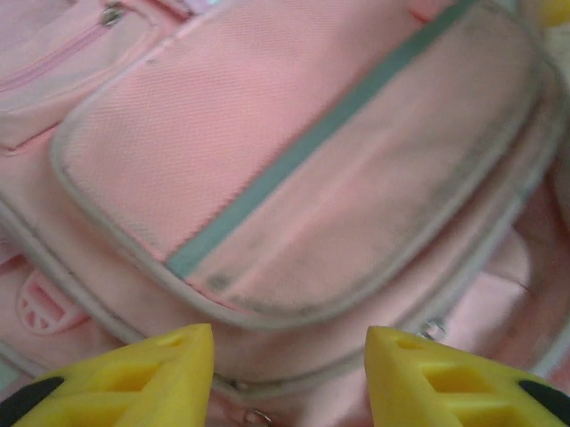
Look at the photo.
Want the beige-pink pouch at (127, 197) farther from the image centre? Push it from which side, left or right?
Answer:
right
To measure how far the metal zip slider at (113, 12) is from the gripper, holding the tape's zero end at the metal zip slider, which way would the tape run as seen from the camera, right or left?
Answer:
right
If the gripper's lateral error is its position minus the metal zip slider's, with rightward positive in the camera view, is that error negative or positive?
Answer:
positive
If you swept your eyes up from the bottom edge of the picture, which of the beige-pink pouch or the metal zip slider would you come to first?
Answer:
the beige-pink pouch
